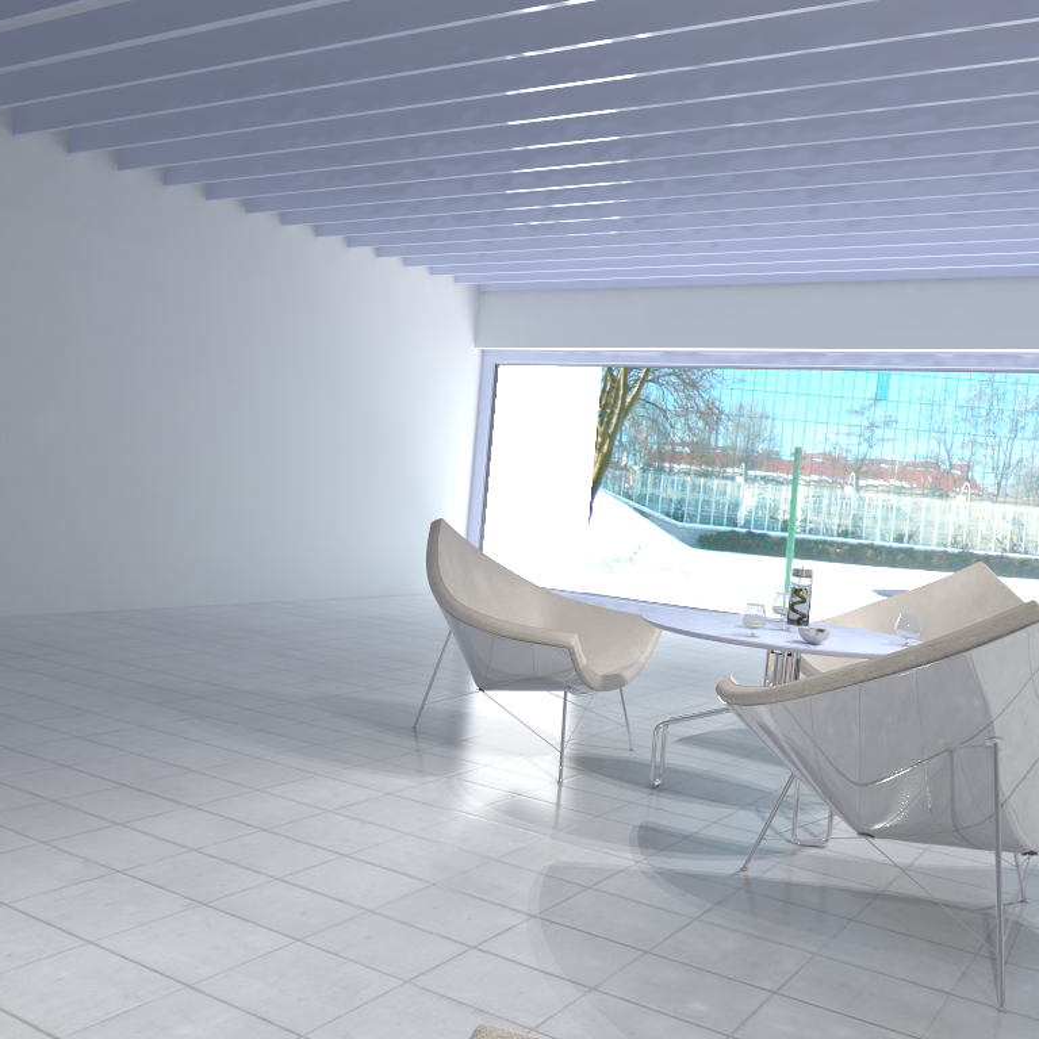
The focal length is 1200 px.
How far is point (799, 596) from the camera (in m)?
3.495
